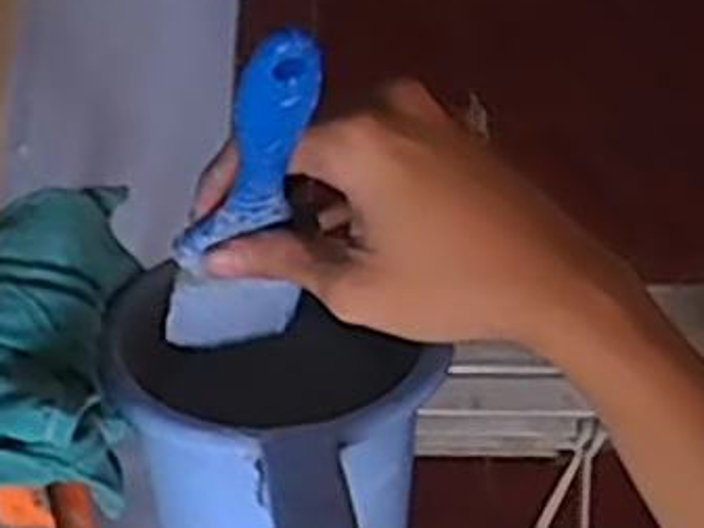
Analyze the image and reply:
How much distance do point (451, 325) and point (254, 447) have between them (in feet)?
0.340

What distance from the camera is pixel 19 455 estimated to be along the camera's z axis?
0.433 m

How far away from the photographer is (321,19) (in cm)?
261.6

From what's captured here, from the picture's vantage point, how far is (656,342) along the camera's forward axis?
407mm

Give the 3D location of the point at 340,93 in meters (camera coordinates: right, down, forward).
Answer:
(-0.024, -0.361, 2.690)

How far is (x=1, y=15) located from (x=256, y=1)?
5.409 ft

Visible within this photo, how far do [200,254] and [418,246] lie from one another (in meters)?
0.082

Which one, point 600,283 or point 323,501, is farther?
point 323,501

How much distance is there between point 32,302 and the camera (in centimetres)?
45.9

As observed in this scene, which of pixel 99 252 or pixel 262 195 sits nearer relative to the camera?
pixel 262 195

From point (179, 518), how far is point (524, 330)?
20.1cm

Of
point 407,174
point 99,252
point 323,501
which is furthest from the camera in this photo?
point 99,252

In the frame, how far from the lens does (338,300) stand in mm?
414

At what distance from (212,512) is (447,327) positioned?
0.511 feet

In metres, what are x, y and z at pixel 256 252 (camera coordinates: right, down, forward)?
(-0.032, -0.004, 0.432)

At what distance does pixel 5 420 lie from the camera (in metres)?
0.430

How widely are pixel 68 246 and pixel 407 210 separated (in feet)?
0.484

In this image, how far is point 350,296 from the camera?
1.355 ft

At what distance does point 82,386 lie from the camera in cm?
48.1

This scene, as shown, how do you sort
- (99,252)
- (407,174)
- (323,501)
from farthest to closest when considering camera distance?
(99,252)
(323,501)
(407,174)

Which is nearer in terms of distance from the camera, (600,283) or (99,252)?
(600,283)

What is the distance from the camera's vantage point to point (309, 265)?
0.419m

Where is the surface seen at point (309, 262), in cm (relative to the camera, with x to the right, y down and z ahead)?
(-1.4, 0.0, 41.9)
